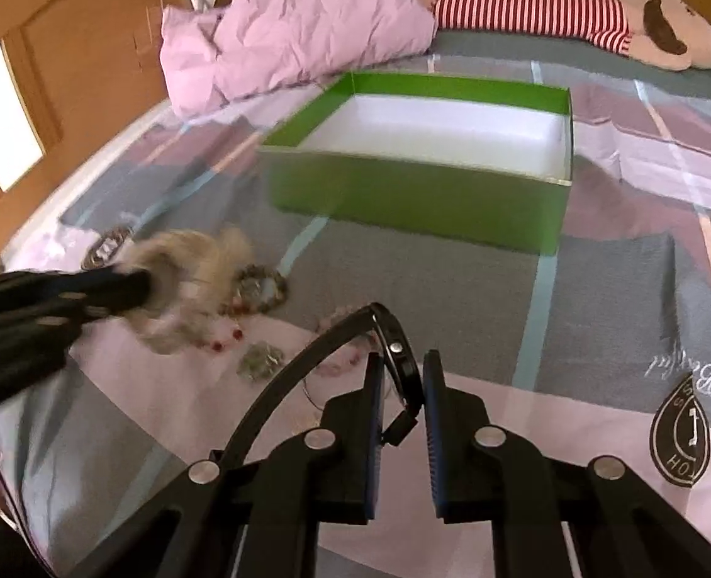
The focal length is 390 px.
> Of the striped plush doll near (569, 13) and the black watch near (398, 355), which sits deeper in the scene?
the striped plush doll
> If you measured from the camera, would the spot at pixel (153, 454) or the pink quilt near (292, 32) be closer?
the spot at pixel (153, 454)
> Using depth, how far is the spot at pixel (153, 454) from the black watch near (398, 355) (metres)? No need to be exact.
0.22 m
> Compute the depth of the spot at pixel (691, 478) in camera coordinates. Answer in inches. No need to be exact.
6 in
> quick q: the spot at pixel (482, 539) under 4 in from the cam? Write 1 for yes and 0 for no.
0
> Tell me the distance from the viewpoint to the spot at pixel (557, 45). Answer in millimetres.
678 mm
